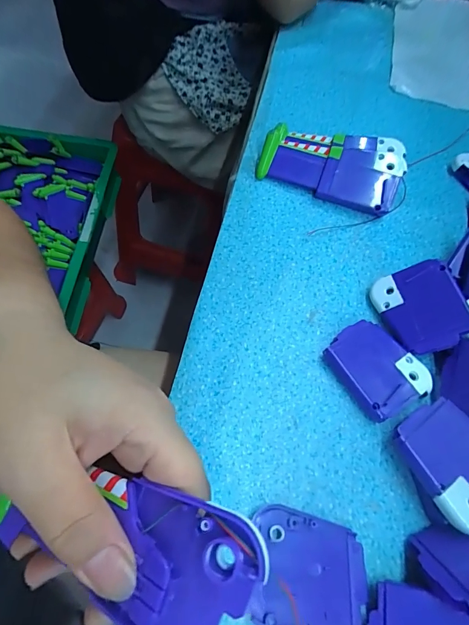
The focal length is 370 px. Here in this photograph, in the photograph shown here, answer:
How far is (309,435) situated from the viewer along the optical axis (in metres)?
0.227

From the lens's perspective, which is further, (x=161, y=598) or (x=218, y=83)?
(x=218, y=83)

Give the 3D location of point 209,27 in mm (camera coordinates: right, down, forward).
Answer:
(-35, -398, 510)

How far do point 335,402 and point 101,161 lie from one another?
625 millimetres

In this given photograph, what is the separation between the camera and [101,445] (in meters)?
0.138

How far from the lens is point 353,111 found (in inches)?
14.95

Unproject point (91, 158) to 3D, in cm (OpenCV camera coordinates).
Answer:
(-26.0, -28.1, 66.5)

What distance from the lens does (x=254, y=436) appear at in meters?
0.225

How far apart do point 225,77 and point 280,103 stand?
0.740 feet

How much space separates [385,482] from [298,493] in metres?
0.054

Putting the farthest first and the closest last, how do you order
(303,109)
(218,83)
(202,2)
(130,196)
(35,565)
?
1. (130,196)
2. (218,83)
3. (202,2)
4. (303,109)
5. (35,565)

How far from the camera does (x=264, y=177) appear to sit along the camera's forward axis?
0.319 meters

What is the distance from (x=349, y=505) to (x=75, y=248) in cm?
51.8

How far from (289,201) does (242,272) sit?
0.084 m

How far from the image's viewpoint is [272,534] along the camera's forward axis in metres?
0.196

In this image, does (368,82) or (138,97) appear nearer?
(368,82)

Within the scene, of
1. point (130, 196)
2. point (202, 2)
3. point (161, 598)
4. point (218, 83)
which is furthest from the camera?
point (130, 196)

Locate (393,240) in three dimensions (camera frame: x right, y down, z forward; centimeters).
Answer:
(13.2, -6.0, 30.3)

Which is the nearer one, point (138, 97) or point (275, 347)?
point (275, 347)

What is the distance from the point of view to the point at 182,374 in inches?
9.41

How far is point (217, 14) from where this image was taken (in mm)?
492

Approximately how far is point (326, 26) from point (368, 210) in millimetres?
305

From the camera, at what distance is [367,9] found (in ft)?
1.571
